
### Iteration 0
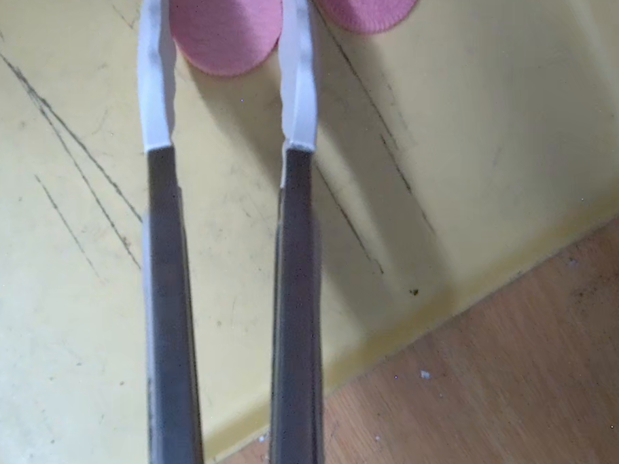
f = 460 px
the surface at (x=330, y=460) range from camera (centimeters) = 19.1

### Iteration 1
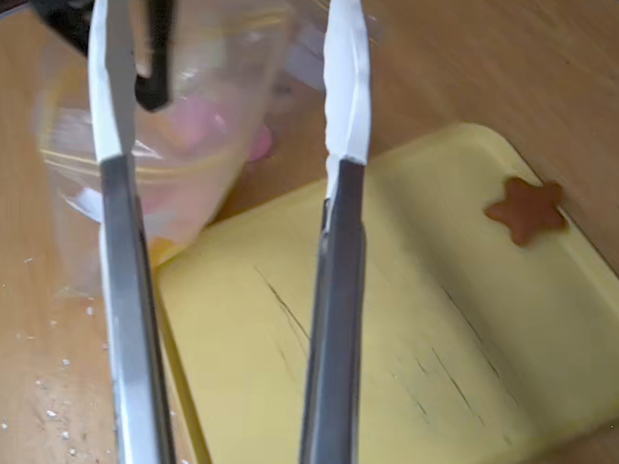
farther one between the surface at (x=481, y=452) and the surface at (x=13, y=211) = surface at (x=13, y=211)
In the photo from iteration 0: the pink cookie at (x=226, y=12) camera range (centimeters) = 16.9
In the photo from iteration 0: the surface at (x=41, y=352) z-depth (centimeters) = 16.0

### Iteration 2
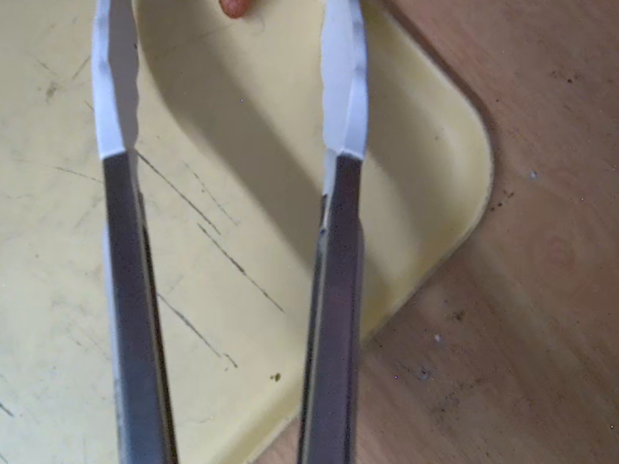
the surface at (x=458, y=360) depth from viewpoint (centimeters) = 18.6
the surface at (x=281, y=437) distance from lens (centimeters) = 16.9
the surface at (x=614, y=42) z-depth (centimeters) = 21.3
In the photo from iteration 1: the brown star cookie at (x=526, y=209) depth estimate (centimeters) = 37.4
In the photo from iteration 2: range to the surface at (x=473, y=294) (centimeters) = 19.0

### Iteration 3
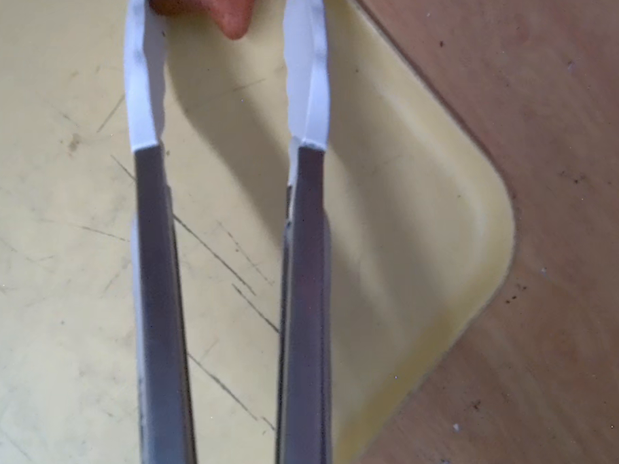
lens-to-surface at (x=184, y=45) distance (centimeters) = 17.0
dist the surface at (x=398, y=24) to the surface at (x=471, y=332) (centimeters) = 12.1
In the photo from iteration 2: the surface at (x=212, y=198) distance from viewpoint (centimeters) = 17.2
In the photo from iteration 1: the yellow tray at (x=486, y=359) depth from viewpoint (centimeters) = 33.0
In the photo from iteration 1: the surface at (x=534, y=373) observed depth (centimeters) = 32.8
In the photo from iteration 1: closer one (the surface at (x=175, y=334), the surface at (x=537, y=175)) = surface at (x=175, y=334)
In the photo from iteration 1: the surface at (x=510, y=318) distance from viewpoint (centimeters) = 34.4
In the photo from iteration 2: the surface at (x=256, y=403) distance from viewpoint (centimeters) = 16.8
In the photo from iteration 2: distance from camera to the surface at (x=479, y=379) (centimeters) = 18.7
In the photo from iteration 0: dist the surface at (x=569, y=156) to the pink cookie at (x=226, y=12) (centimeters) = 14.9
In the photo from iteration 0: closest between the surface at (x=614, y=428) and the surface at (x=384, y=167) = surface at (x=384, y=167)
